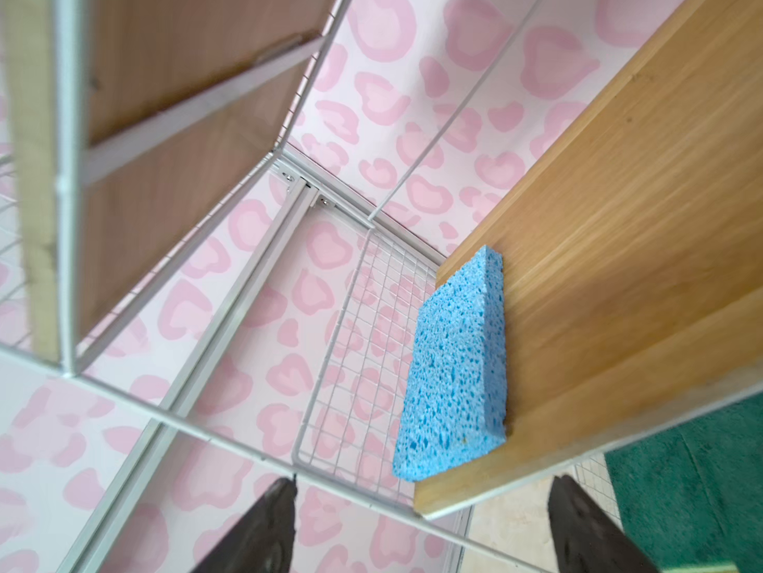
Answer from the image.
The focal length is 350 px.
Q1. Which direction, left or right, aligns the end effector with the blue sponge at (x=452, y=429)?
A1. Right.

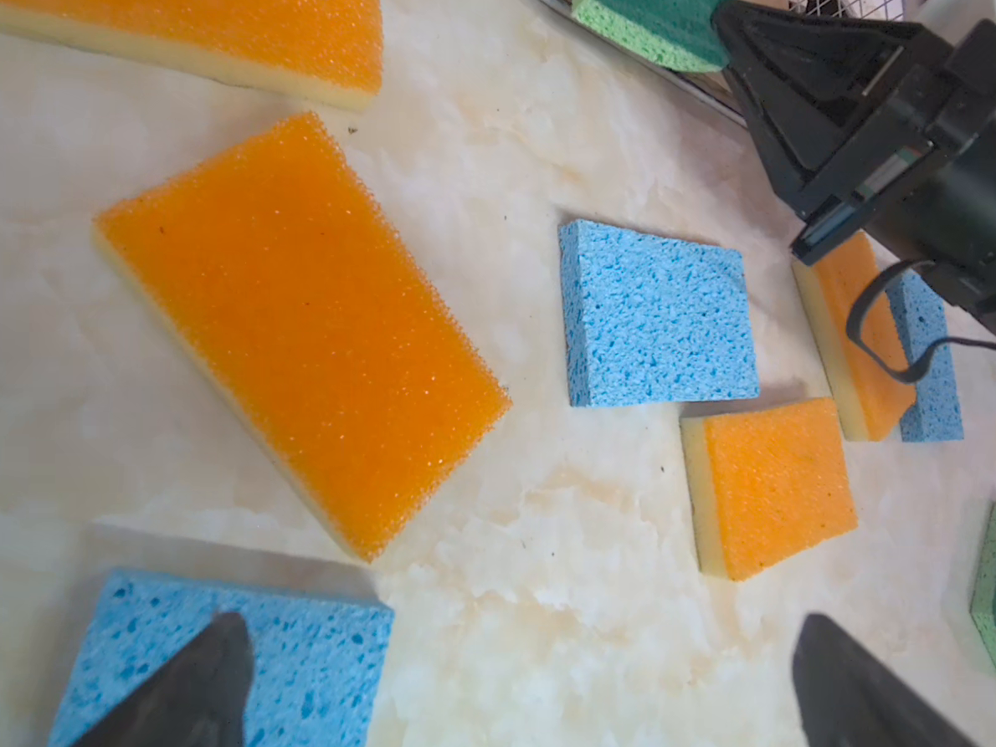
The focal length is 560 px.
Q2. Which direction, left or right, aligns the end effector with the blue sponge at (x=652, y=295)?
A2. Right.

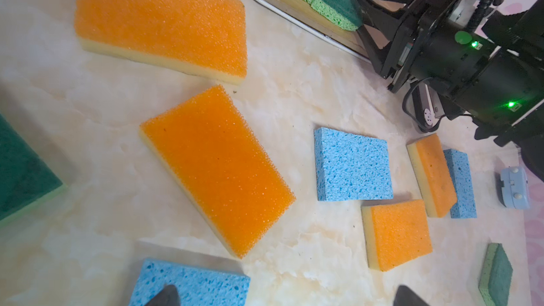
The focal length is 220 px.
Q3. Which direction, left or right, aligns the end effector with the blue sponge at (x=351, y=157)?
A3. Right.

